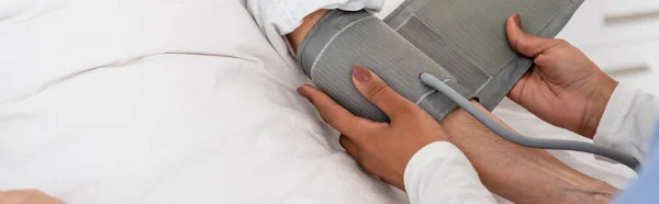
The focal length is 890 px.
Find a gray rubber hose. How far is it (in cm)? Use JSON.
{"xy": [521, 137], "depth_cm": 101.5}
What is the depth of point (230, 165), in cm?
98.7
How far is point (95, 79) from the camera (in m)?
1.003
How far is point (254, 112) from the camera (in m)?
1.037
